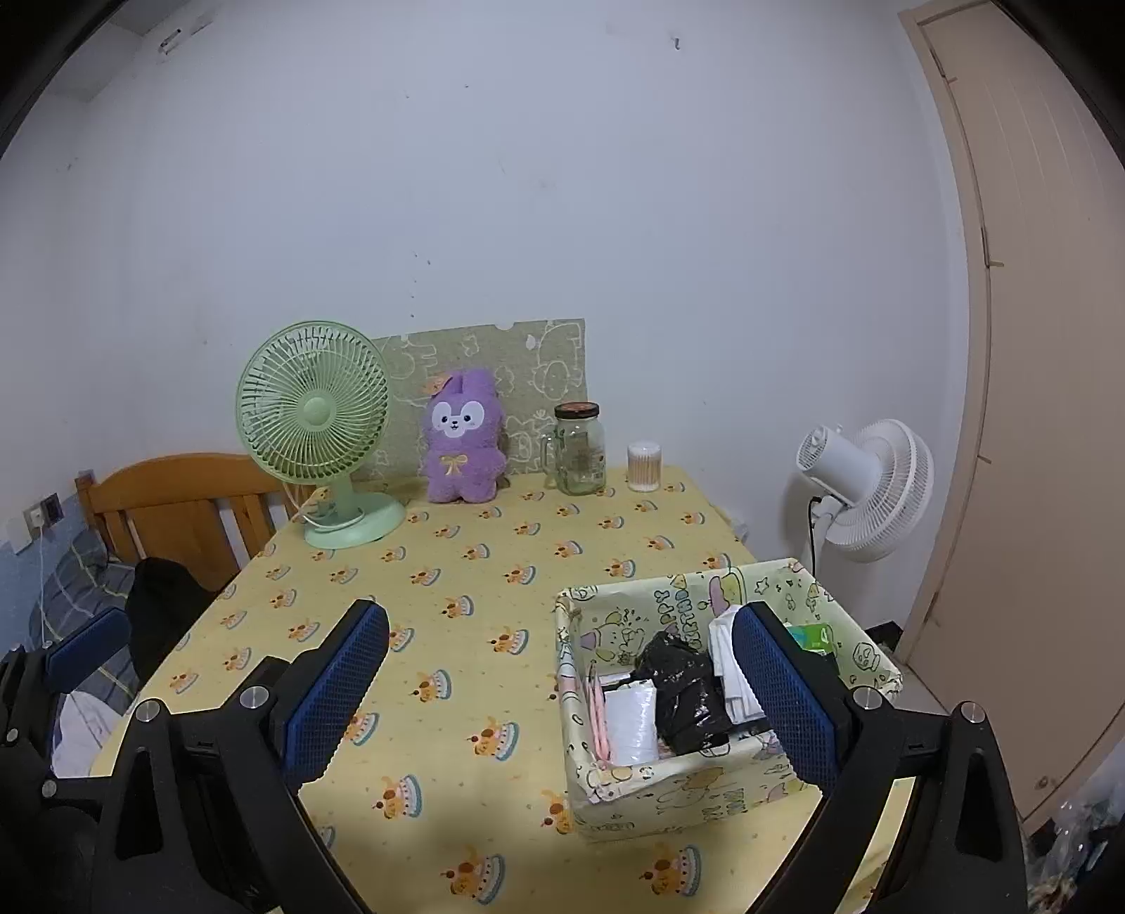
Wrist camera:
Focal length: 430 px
(1) Does the purple plush toy or the counter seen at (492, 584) sit farther from the camera? Use a full sentence.
Solution: Of the purple plush toy and the counter, the one with the larger depth is the purple plush toy.
(2) Give the true size of the purple plush toy along its longest axis. Use a full sentence.
Solution: Physically, the purple plush toy is about 0.226 metres in length.
(3) Report the depth value at the pale green fan. Use a full sentence.
Solution: The pale green fan is at a depth of 0.465 metres.
